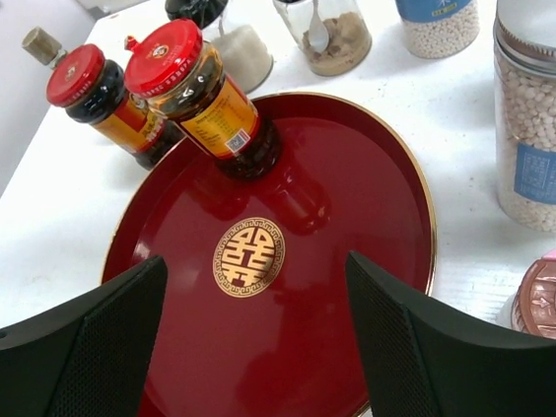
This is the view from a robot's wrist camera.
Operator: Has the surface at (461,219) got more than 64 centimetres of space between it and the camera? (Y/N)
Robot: N
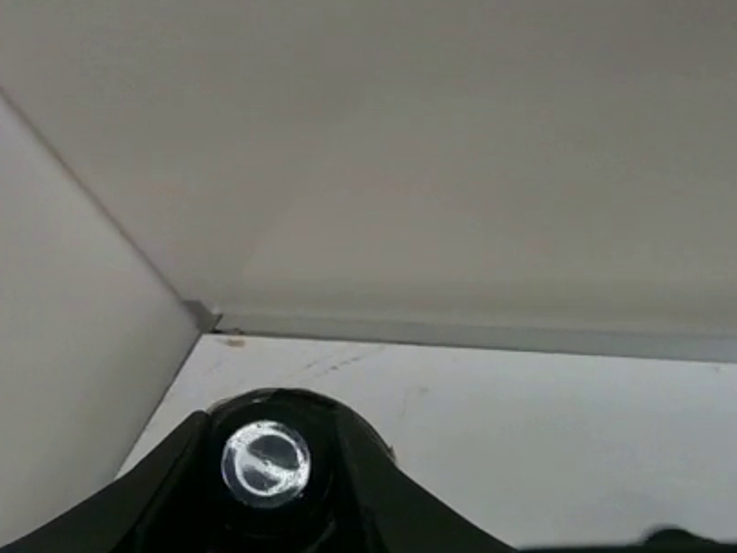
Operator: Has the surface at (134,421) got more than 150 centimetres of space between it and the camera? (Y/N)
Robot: N
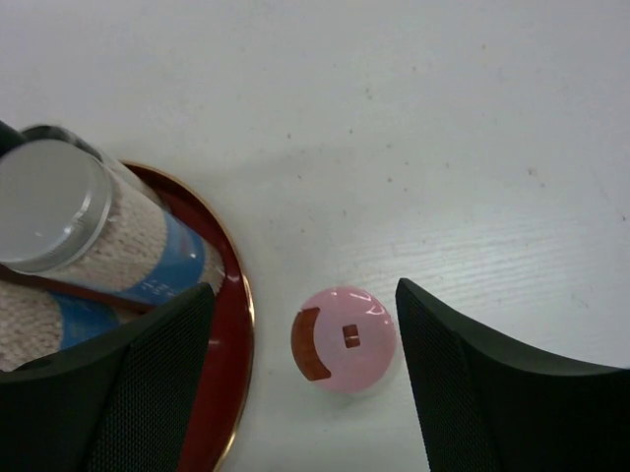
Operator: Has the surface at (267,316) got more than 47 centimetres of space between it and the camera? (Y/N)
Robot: N
